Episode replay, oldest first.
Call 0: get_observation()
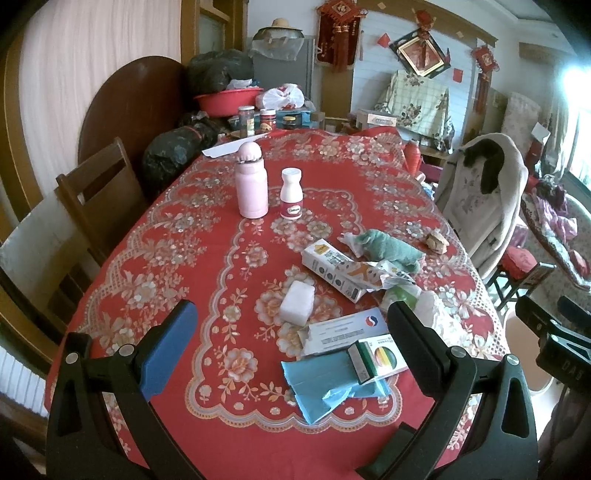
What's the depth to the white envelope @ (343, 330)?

It's 0.286m away.

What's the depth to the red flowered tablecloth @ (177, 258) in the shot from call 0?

Roughly 0.407m.

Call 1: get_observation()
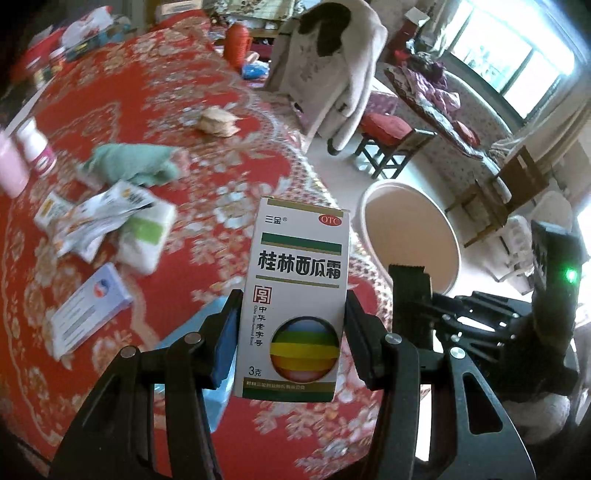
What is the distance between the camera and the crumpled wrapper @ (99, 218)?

It's about 0.166m away.

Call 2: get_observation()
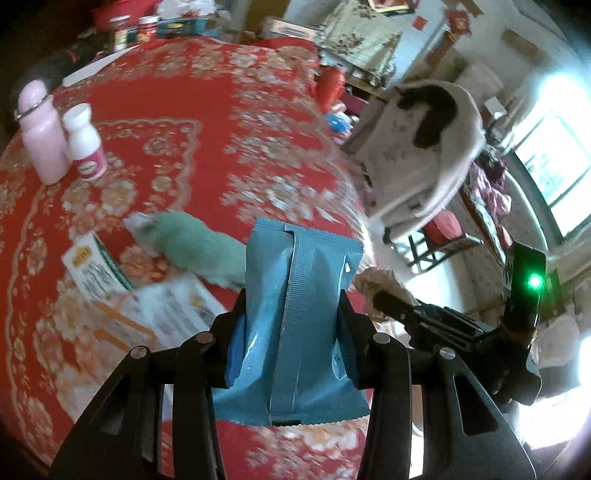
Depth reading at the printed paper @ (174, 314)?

Roughly 0.170m from the viewpoint.

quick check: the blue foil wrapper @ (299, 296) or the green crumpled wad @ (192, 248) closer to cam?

The blue foil wrapper sits closer.

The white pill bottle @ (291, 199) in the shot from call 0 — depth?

The white pill bottle @ (291, 199) in the shot from call 0 sits about 0.475m away.

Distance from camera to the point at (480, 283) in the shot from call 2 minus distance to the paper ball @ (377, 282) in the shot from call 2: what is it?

Depth difference is 1.369m.

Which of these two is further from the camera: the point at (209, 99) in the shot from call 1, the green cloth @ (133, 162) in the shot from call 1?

That's the point at (209, 99) in the shot from call 1.

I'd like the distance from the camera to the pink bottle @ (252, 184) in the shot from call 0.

Roughly 0.452m.

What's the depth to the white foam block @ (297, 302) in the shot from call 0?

Its depth is about 0.310m.

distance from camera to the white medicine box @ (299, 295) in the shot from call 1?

Close to 0.104m.

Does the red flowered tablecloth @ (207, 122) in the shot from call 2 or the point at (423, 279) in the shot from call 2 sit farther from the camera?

the point at (423, 279) in the shot from call 2

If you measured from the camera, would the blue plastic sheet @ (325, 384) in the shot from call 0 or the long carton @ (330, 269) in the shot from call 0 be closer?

The blue plastic sheet is closer.

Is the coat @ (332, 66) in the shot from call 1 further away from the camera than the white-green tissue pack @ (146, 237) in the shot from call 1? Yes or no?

Yes

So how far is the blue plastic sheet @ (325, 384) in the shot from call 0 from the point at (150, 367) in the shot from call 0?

0.220m or so.

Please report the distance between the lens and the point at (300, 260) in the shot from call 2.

I'd estimate 0.106m.

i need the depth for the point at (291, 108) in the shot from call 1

The point at (291, 108) in the shot from call 1 sits about 0.873m away.

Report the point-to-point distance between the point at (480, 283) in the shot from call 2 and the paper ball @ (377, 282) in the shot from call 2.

Around 2.213m, point to point.

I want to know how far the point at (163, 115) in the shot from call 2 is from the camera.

About 0.326m from the camera.

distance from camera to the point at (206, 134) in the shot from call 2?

0.333m from the camera.

